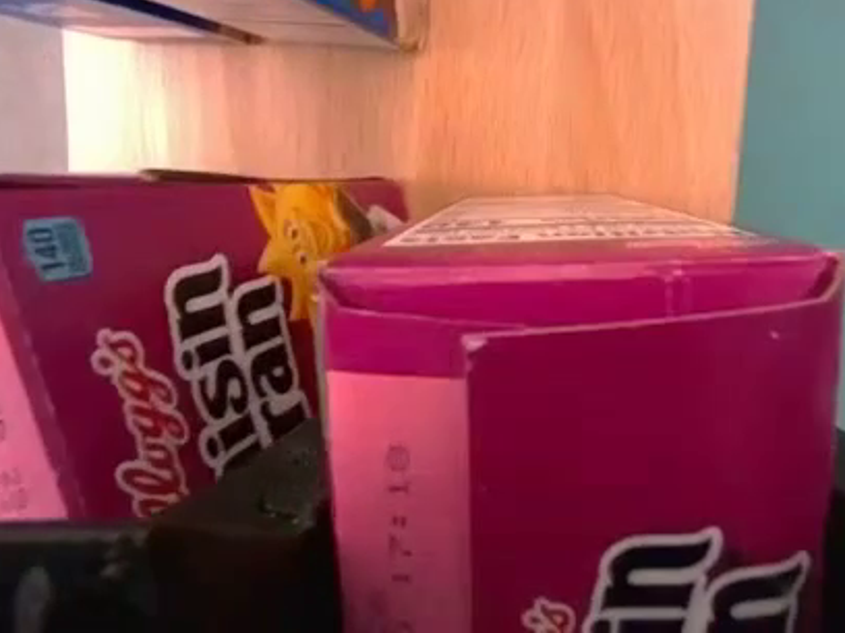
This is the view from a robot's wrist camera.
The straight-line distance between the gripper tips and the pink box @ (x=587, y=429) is 5.9 cm.
